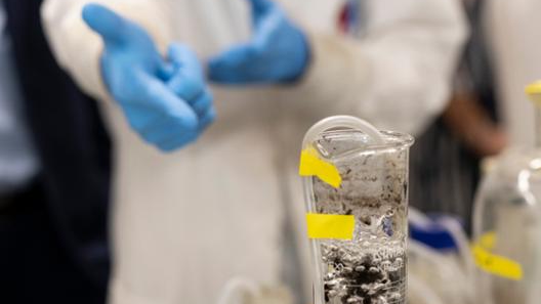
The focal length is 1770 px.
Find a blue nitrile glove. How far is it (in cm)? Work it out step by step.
Position in the image: (152, 82)
Edge pixels: (89, 5), (197, 138)
Apparent size = √((197 - 89)² + (138 - 5)²) = 171 px
Actual size ≈ 16.5 cm
Depth = focal length × actual size / apparent size = 1770 × 16.5 / 171 = 170.8 cm
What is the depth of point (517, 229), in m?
1.662
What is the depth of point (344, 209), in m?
1.195
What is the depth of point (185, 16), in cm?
226.4
